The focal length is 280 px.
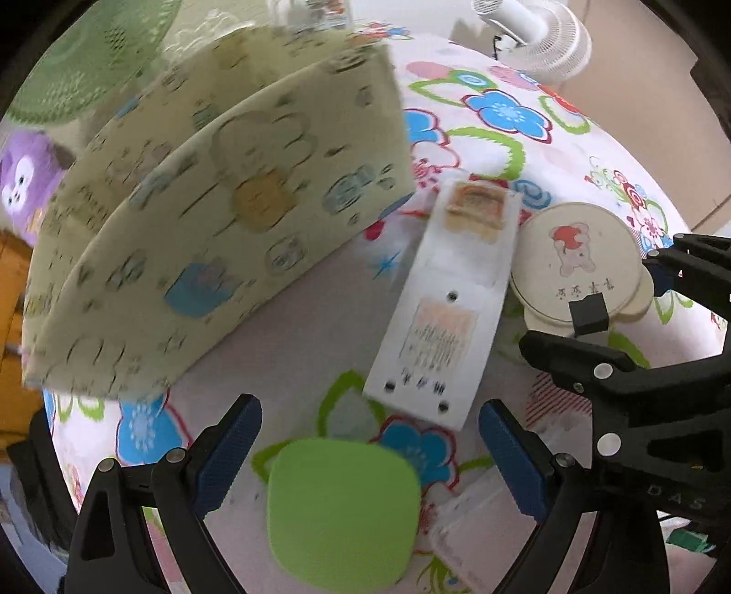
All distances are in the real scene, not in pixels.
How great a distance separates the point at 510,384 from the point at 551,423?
3.3 centimetres

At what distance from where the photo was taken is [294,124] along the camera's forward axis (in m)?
0.064

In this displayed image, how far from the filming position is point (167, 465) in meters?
0.059

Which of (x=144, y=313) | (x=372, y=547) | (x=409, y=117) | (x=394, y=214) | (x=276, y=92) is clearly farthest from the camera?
(x=409, y=117)

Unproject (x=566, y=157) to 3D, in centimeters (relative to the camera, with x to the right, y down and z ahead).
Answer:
(16.0, -13.0, 15.5)

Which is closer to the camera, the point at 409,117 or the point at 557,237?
the point at 557,237

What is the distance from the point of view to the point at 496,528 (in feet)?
0.334

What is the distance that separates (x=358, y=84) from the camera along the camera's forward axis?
6.4 cm

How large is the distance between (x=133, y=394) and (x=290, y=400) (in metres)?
0.092

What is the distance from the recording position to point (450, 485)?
4.40 inches

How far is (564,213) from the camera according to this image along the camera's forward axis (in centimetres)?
10.8

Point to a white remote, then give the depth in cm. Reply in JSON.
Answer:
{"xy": [450, 306], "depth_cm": 11.4}

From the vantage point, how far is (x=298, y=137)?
0.227ft

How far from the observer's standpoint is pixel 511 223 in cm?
11.6

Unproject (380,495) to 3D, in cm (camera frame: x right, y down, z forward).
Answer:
(0.6, 7.9, 10.8)

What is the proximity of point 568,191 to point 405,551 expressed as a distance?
0.241 metres

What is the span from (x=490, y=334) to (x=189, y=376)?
159 mm

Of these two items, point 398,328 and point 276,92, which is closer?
point 276,92
